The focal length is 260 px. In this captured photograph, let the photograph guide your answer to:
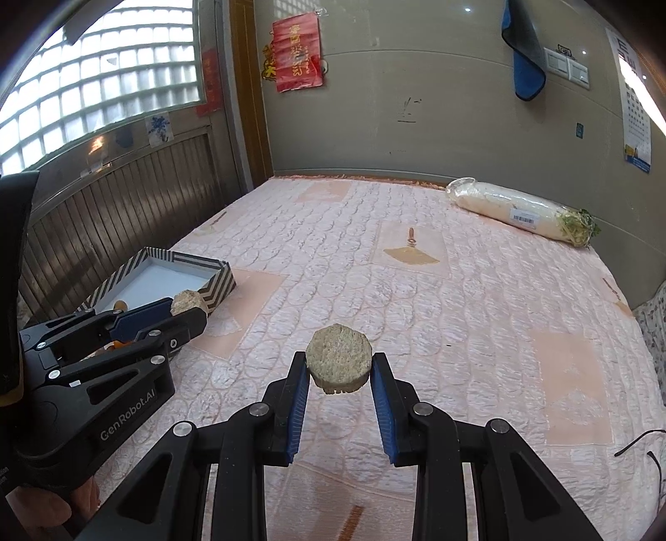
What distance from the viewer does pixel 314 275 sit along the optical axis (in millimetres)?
308

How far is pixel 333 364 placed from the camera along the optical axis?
110 mm

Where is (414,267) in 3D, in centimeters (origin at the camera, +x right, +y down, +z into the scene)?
(10.1, -3.5, 31.0)

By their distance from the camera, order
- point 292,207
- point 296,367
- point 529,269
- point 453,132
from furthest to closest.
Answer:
point 453,132, point 292,207, point 529,269, point 296,367

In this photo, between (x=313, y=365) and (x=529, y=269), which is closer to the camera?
(x=313, y=365)

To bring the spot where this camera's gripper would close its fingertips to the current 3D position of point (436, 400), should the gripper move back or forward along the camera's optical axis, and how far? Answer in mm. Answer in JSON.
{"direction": "forward", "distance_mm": 48}

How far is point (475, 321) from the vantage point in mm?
235

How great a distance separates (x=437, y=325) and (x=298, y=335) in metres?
0.136

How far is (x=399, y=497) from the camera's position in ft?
0.408

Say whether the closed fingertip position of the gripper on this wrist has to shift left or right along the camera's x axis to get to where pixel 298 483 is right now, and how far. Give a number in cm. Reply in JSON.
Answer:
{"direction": "left", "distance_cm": 2.5}

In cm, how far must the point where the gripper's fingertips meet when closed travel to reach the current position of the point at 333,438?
7.4

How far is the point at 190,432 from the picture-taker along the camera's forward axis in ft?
0.206

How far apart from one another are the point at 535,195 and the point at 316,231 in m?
0.702

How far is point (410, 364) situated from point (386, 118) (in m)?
0.696

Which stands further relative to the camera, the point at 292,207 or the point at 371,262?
the point at 292,207

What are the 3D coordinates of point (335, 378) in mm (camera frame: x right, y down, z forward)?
(1, 36, 107)

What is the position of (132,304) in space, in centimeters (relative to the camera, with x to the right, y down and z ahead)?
(-29.6, 1.2, 29.0)

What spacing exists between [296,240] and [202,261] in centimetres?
14.4

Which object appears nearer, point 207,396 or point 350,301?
point 207,396

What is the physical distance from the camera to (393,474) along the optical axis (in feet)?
0.453

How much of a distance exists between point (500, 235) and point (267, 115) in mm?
787

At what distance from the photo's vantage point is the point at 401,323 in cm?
24.3

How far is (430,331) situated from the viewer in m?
0.232

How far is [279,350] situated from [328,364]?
0.128 metres

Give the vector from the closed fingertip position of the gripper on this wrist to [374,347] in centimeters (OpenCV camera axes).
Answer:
(3.4, 1.0, 9.4)

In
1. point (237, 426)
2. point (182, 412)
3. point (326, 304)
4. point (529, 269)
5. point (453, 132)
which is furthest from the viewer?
point (453, 132)

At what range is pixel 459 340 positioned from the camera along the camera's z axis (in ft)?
0.719
